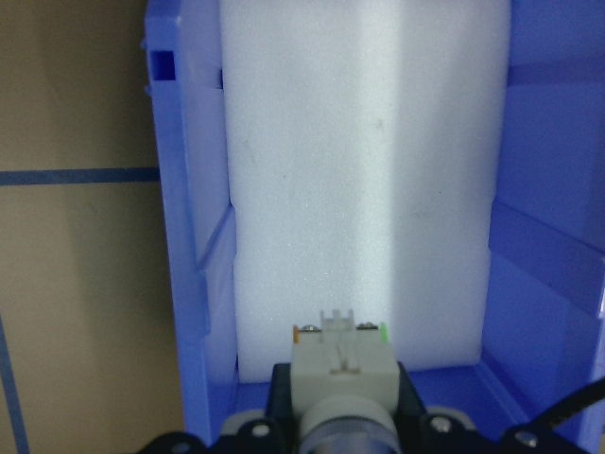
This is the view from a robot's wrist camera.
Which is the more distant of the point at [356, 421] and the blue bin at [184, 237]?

The blue bin at [184, 237]

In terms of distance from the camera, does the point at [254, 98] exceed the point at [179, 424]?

No

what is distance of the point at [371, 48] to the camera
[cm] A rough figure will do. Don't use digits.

Twenty-nine centimetres

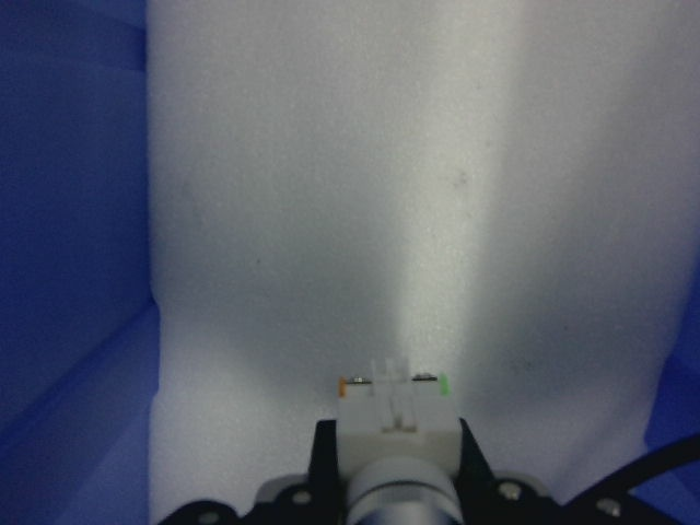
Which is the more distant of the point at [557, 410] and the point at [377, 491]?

The point at [557, 410]

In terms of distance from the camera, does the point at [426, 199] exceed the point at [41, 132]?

Yes

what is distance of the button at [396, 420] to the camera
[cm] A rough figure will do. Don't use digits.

Thirteen centimetres

